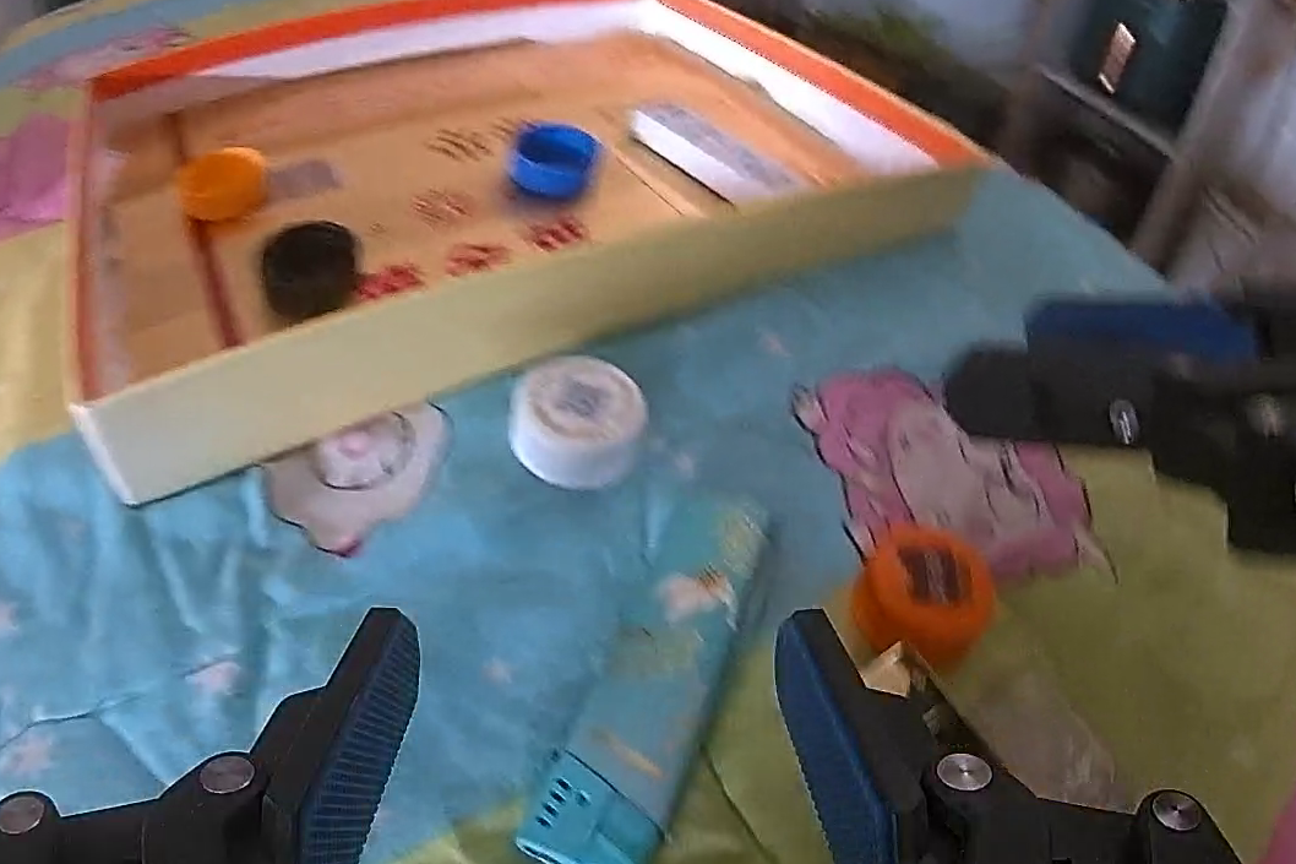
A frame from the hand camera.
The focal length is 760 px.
Which of the white cap at pixel (x=578, y=419) or the teal lighter could the wrist camera touch with a longer straight move? the white cap
Should the photographer's focus distance for the teal lighter be set farther or nearer compared with that for the white cap at pixel (x=578, y=419)? nearer
If you were aiming the camera, would you swing it left or right to put the shallow orange-rimmed box at pixel (x=381, y=115) dead centre? left
